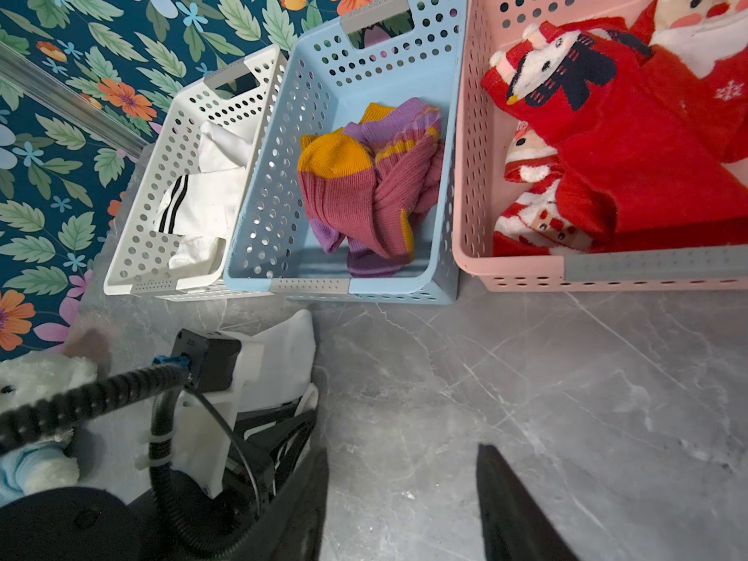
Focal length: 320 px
Question: you're the gripper. is the blue basket at (x=337, y=76) less than 21 centimetres from your fingertips?
A. Yes
B. No
Answer: B.

Question: Project the fingertip-to-pink basket at (x=516, y=274) vector onto the approach axis: how long is it?
A. 11.1 centimetres
B. 19.5 centimetres
Answer: A.

Question: Tell me whether the pink basket at (x=516, y=274) is above or below the gripper axis in the wrist view, and how far.
Answer: 0.5 centimetres up.

Question: State the lateral offset of the pink basket at (x=516, y=274) with respect to the gripper tips.
A. 7.2 centimetres to the right
B. 7.2 centimetres to the left
Answer: A.

